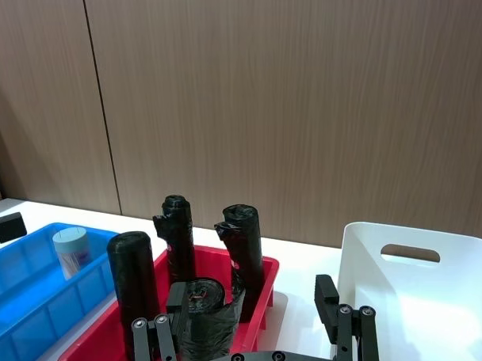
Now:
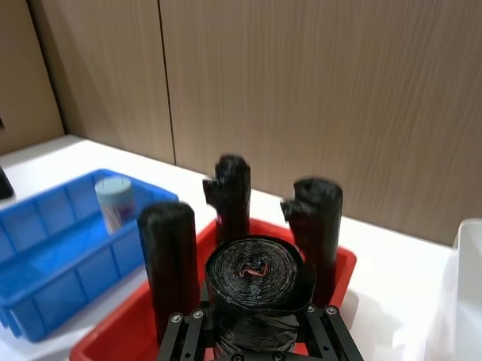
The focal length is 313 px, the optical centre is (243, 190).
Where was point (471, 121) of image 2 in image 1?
[346, 154]
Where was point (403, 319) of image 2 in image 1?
hidden
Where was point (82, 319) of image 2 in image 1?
[53, 354]
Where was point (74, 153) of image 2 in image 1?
hidden
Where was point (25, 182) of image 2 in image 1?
out of view
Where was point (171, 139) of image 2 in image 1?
[116, 191]
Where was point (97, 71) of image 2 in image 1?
[39, 136]
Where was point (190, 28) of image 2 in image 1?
[128, 97]
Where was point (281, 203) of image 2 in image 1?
[215, 225]
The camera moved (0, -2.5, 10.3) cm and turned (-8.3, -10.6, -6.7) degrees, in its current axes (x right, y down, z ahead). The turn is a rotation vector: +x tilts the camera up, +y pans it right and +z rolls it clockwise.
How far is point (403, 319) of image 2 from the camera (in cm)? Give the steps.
Match in image 1: hidden, so can't triangulate
Depth by eye ≈ 36.0 cm
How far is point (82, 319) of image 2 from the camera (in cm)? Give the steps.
Match in image 1: (53, 354)
Lens distortion: small
Without the rotation = (53, 354) rotated by (8.3, 10.6, 6.7) degrees = (120, 272)
Disparity in y = 272 - 319 = -47 px
Pixels from centre = 272 - 190 = 82 px
Depth = (focal length × move down - pixels from centre × move ahead) / disparity = (313 × (-2.5) - 82 × 10.3) / (-47) = (-782.5 - 844.6) / (-47) = -1627.1 / (-47) = 34.6 cm
